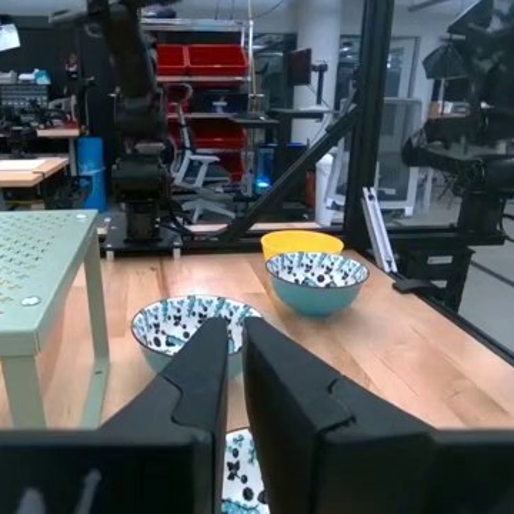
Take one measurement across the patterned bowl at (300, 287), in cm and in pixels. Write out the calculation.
Physical size ≈ 9.5 cm
Edges: (273, 284), (361, 284)
Apparent size = 361 - 273 = 88 px
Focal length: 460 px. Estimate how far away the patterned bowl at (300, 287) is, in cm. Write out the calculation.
Distance from the camera = focal length * physical size / apparent size = 460 * 9.5 / 88 = 49.7 cm
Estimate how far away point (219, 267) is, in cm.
71.4
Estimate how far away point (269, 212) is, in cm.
79.1
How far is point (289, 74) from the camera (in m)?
3.530
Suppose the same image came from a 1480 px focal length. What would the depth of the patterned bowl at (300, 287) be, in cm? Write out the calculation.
Distance from the camera = focal length * physical size / apparent size = 1480 * 9.5 / 88 = 159.8 cm
